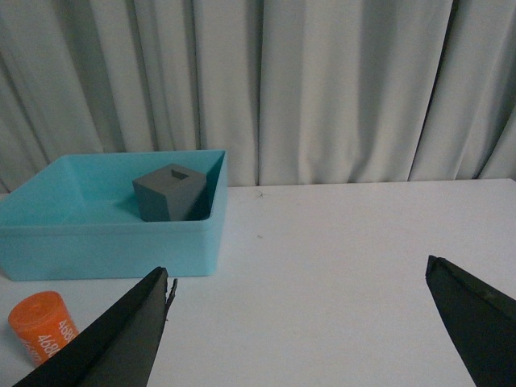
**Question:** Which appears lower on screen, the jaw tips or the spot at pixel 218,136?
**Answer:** the jaw tips

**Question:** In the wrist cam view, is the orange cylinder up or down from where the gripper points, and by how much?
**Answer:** 18.8 centimeters down

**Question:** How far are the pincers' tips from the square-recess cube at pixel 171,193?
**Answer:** 43.0 centimeters

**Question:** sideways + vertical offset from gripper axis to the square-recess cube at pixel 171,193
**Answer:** 14.6 centimeters to the left; 17.7 centimeters down

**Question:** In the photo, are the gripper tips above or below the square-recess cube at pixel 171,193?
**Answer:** below

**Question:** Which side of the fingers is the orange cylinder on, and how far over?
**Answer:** 21.9 centimeters to the left

